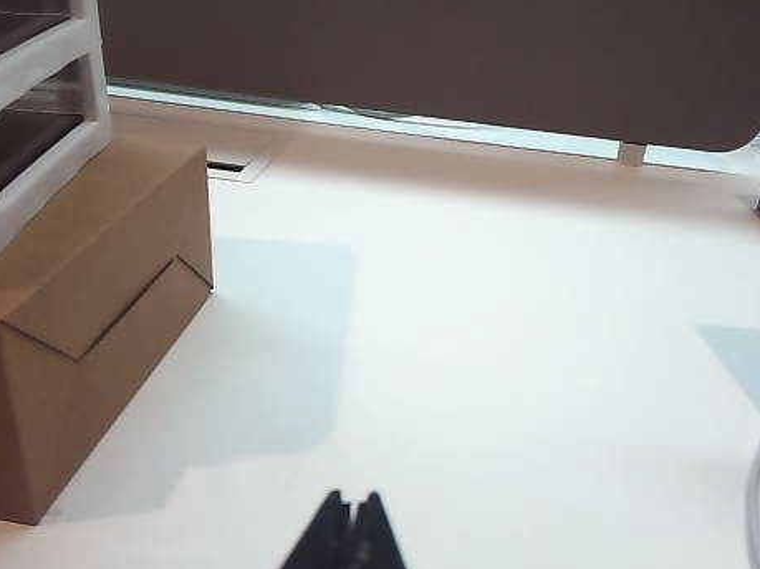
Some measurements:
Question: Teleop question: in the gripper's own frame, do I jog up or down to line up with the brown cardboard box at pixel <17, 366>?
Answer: down

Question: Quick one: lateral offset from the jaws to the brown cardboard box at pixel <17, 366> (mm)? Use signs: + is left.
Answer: +132

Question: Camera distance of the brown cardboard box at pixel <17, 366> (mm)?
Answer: 256

